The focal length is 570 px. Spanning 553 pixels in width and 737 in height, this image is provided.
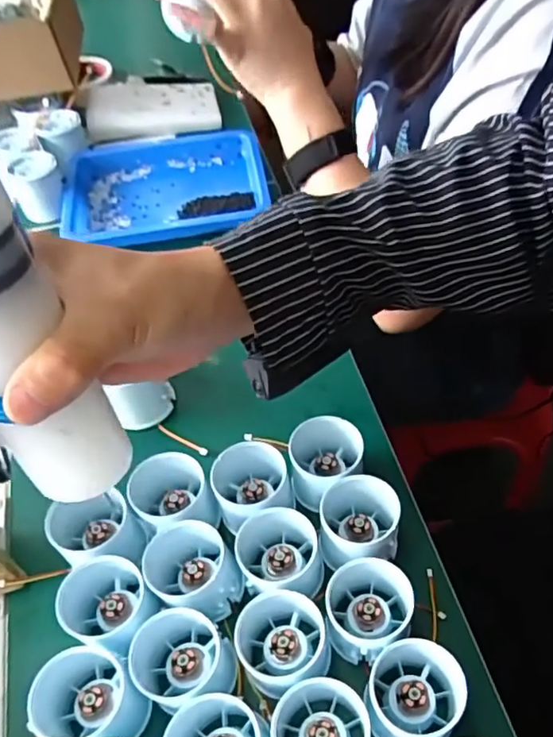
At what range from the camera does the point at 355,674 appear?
0.325m

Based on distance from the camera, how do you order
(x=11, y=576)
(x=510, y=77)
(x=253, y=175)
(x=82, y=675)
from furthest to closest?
(x=253, y=175) → (x=510, y=77) → (x=11, y=576) → (x=82, y=675)

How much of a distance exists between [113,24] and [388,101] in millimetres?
885

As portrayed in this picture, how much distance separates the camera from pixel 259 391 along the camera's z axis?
37.0 centimetres

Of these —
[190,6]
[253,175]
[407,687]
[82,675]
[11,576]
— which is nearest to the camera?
[407,687]

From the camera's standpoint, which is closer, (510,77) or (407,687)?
(407,687)

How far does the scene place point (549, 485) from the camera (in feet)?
3.536

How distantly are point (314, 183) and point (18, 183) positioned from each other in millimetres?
347

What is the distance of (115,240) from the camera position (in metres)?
0.633

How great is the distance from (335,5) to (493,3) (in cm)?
61.9

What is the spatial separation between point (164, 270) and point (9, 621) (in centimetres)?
26.6

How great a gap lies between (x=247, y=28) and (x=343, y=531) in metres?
0.413

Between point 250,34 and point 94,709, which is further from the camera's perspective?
point 250,34

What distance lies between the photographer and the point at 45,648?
0.356 meters

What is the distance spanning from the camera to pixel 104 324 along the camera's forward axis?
0.258 metres

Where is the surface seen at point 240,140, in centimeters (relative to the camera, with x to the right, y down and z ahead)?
(-3.7, -26.3, 74.7)

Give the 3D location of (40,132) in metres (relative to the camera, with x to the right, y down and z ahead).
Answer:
(-0.263, -0.256, 0.731)

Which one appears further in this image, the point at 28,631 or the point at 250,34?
the point at 250,34

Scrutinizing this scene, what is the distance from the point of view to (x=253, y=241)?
1.024ft

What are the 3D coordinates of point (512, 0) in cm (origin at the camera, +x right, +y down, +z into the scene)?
(17.0, -25.1, 43.3)

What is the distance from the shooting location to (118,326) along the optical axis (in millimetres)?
261

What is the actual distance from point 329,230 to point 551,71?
0.236m

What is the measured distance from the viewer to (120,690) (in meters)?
0.321
